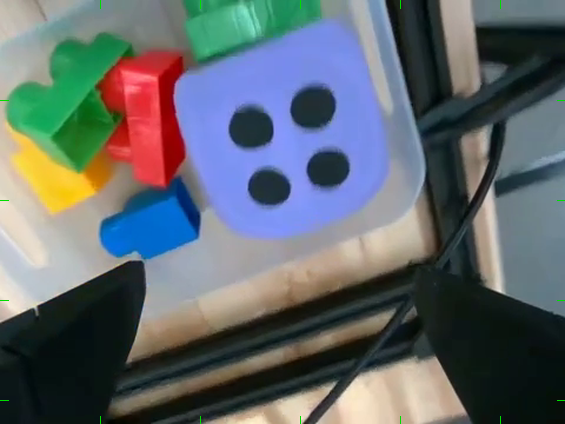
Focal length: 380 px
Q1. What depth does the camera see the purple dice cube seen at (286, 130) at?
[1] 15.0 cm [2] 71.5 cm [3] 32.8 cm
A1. 1

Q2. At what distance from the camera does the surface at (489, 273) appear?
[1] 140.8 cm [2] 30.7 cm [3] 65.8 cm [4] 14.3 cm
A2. 2

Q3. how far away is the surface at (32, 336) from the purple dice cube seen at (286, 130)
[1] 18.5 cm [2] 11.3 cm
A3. 2

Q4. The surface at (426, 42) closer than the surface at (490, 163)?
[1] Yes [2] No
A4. 1

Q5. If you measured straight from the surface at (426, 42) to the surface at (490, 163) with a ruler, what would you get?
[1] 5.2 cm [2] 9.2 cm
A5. 2

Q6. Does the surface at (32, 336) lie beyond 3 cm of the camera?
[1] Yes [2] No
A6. 1

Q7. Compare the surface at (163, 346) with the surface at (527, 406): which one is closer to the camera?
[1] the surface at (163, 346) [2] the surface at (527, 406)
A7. 2

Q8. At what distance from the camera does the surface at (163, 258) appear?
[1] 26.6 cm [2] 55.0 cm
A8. 1

